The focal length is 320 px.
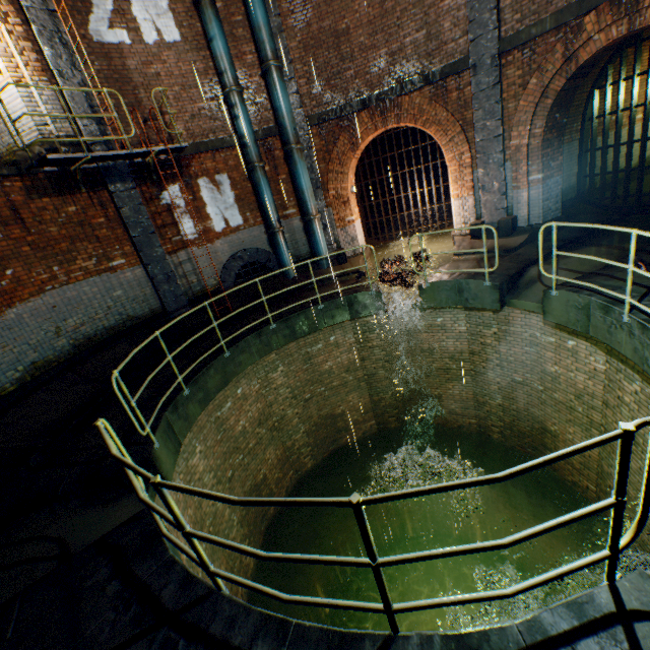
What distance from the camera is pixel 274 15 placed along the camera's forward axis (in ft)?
30.0

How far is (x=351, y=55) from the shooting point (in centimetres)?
954

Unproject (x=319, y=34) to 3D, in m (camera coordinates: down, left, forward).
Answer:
(-8.46, 0.16, 9.45)

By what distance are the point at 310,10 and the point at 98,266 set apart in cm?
925

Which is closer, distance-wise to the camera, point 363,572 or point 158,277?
point 158,277

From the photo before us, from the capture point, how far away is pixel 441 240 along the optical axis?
1235 centimetres

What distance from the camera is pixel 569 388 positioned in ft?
22.4

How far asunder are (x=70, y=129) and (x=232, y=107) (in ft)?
13.6

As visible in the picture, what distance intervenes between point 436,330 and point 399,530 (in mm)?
8842

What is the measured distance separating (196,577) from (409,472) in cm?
1025

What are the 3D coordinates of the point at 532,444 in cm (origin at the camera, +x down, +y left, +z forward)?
(313, -545, 853)

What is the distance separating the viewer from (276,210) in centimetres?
1066

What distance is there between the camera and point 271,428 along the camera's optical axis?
29.7 ft

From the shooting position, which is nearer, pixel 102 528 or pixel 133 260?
pixel 102 528

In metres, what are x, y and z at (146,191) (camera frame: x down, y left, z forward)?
(-3.76, 5.02, 9.15)

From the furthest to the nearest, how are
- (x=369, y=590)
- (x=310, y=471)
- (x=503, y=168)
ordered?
1. (x=369, y=590)
2. (x=310, y=471)
3. (x=503, y=168)

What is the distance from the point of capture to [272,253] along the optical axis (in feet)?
37.0

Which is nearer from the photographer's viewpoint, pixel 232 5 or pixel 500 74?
pixel 500 74

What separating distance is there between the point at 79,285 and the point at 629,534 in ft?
33.3

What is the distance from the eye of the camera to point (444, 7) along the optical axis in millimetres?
8367

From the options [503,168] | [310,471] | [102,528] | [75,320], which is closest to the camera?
[102,528]

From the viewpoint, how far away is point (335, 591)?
1178 cm

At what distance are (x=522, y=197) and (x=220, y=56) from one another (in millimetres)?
9202
